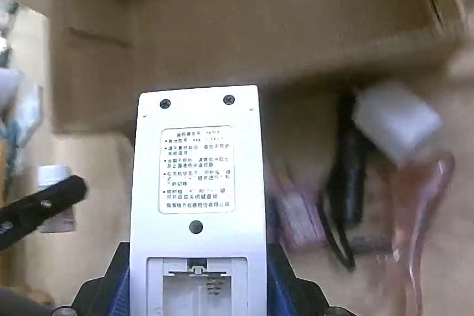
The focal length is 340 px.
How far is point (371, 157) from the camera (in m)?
0.199
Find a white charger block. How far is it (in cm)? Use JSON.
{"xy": [395, 121], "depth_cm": 16.8}
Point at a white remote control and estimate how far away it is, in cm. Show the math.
Position in the image: (198, 236)
Opposite edges: (128, 257), (266, 258)
Apparent span = √((266 - 128)² + (258 - 257)²) = 138 px
Real span ≈ 4.4 cm
Distance = focal length · real span / apparent span = 340 · 4.4 / 138 = 10.8 cm
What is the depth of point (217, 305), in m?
0.101
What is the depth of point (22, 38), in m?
2.071
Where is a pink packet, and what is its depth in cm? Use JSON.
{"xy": [298, 214], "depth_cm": 21.3}
